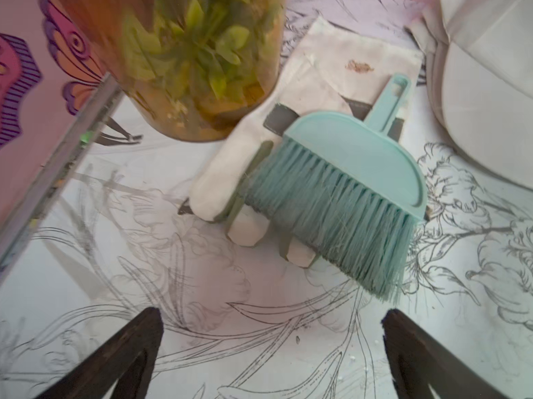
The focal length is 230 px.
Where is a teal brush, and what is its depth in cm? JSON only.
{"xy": [339, 189], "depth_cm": 17.4}
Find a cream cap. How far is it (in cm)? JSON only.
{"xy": [523, 98], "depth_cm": 19.1}
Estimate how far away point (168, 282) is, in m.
0.165
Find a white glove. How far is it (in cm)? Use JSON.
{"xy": [329, 69], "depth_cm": 24.2}
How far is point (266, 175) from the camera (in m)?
0.173
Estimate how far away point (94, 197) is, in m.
0.189
